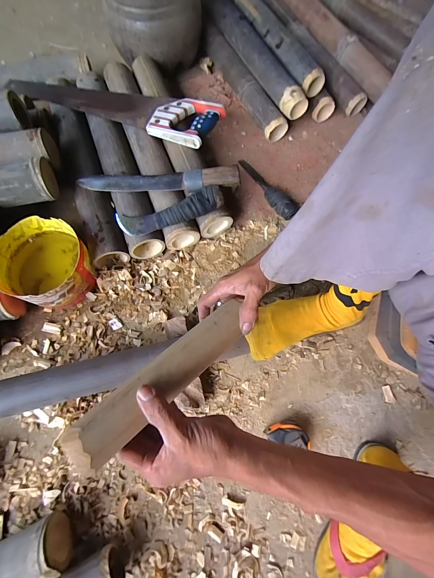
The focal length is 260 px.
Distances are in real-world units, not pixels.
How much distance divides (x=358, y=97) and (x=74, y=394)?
889 mm

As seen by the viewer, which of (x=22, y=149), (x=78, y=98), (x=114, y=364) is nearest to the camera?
(x=114, y=364)

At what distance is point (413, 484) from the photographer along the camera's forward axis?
0.231 m

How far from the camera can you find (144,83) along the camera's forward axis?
628 millimetres

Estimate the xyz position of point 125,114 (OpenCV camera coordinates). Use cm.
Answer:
(-20.5, -38.9, 58.7)

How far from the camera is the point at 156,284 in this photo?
54.8cm

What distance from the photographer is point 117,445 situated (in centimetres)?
23.4

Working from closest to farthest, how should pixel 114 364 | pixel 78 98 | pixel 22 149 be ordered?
pixel 114 364
pixel 22 149
pixel 78 98

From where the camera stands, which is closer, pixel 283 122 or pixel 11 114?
pixel 11 114

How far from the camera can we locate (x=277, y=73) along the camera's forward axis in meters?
0.606

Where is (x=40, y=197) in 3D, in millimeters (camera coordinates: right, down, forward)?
(-324, -168, 485)

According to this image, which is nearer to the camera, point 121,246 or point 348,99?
point 121,246

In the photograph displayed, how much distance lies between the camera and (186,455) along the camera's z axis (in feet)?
0.765

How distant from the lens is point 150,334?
1.701ft

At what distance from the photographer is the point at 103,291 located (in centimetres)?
53.4

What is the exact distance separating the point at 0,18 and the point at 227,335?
46.17 inches

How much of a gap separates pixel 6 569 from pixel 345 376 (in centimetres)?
58.0

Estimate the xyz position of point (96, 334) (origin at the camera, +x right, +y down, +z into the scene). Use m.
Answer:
(-0.229, 0.087, 0.503)

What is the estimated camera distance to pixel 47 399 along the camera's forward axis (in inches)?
15.68

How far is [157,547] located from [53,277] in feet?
1.628

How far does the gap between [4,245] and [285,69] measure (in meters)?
0.716

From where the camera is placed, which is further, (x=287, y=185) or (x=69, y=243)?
(x=287, y=185)

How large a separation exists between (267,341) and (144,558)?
38.5cm
